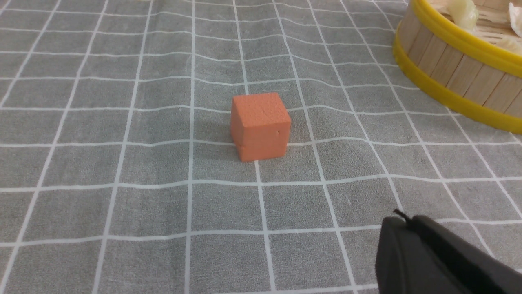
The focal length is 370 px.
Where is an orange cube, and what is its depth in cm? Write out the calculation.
Pixel: (259, 117)
Edges: (257, 94), (263, 158)
Apparent size = √((263 − 257)² + (158 − 94)²) = 64 px
Real size ≈ 4.8 cm
Distance from the camera = focal length × real size / apparent size = 370 × 4.8 / 64 = 27.8 cm
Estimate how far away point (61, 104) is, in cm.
28.7
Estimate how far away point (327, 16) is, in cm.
45.1
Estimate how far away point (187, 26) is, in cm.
39.0
